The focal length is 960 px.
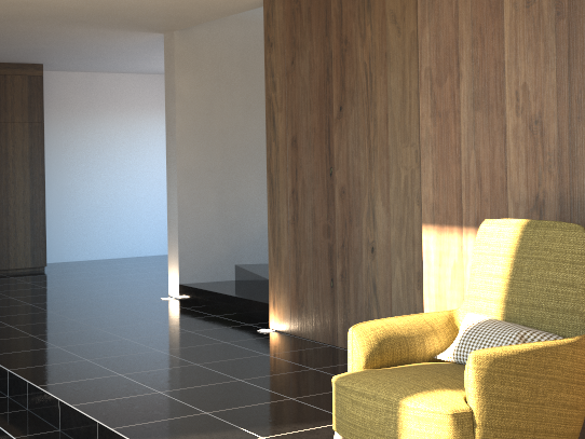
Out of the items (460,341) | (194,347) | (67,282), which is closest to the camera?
(460,341)

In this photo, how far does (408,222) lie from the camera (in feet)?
21.1

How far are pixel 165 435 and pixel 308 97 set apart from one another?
3.23 m

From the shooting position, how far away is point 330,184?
7103 mm

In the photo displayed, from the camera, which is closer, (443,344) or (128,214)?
(443,344)

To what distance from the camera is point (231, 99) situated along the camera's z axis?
32.0 feet

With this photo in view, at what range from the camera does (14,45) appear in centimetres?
1018

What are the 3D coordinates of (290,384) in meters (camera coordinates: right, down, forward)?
(-0.02, 1.01, 5.97)

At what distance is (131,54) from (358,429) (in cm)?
834

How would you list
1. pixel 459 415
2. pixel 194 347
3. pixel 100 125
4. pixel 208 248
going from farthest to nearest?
pixel 100 125, pixel 208 248, pixel 194 347, pixel 459 415

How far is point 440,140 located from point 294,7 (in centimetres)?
279

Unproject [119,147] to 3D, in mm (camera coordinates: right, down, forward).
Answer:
(-2516, -1047, 13724)

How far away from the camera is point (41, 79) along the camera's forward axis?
12.1 metres

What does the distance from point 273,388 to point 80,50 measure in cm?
618

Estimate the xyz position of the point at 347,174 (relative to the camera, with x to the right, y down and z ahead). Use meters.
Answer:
(0.39, -0.33, 6.94)

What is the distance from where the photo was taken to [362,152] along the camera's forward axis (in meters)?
6.79

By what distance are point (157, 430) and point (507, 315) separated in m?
1.89

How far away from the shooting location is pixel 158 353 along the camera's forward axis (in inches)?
272

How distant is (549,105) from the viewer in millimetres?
4393

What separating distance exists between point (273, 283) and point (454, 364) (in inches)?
148

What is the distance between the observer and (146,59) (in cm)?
1199

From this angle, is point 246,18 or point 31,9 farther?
point 246,18
